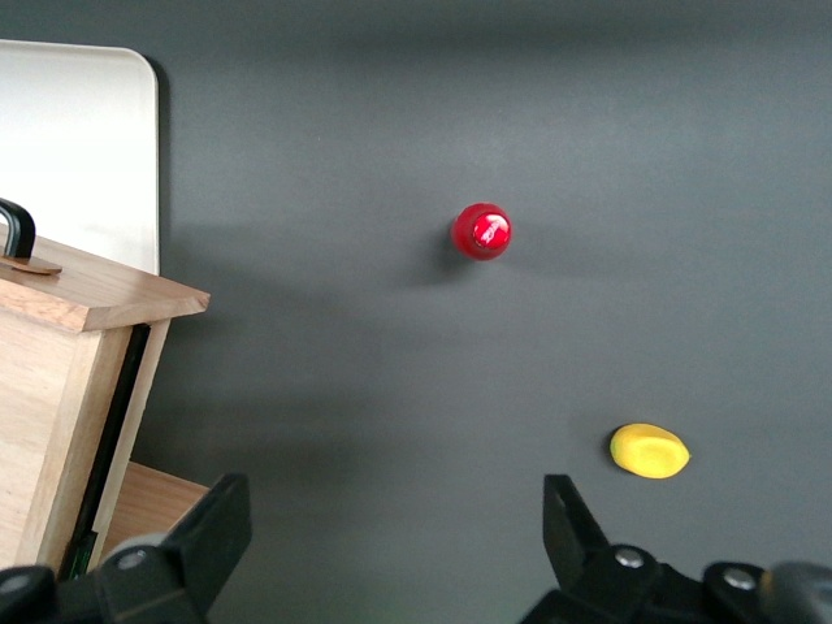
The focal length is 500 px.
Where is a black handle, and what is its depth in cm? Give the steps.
Pixel: (21, 224)
Edge pixels: (17, 204), (17, 258)
Size in pixels = 258 - 204 = 54 px
Real size ≈ 3.2 cm
Distance = focal length · real size / size in pixels = 500 · 3.2 / 54 = 29.6 cm
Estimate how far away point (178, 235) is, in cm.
56.0
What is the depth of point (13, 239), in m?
0.300
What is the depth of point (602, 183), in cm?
54.8
